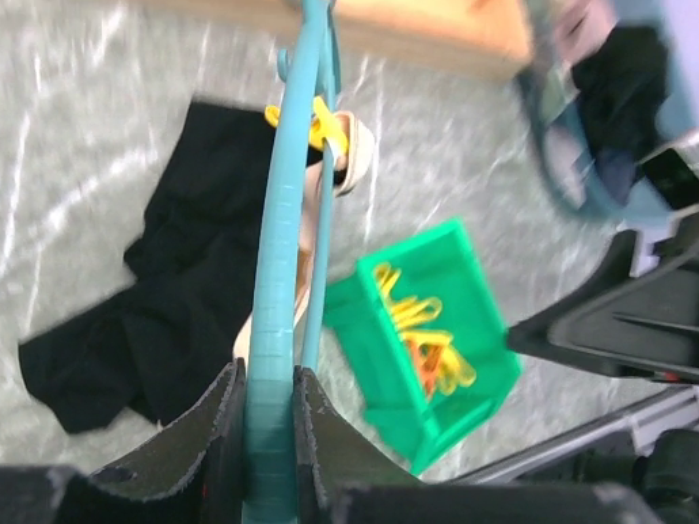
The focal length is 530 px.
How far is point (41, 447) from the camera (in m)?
0.333
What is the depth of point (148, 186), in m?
0.401
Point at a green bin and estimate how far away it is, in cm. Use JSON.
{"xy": [437, 262], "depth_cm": 46.1}
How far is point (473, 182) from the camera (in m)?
0.587
